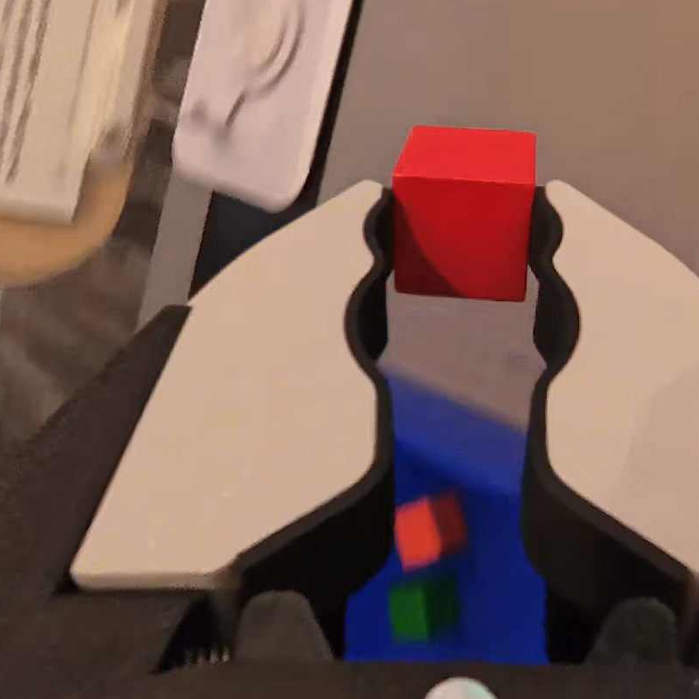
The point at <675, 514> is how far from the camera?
6.7 cm
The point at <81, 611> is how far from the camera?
6.9 cm
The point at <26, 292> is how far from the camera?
264.4 cm
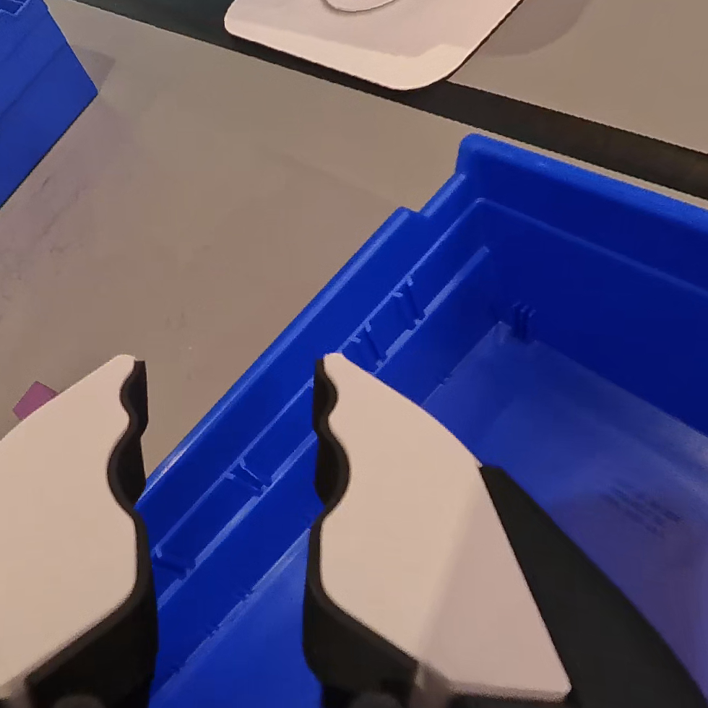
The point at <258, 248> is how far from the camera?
36.4 cm
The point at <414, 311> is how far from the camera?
24.5 cm
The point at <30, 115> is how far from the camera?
45.8 cm
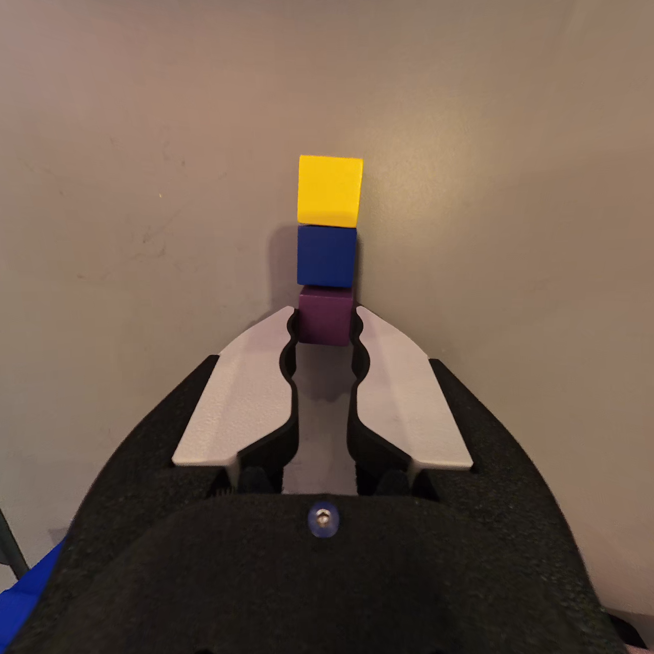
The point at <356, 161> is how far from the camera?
10.6 cm
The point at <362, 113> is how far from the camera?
12.1 cm
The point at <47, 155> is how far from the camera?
14.2 cm
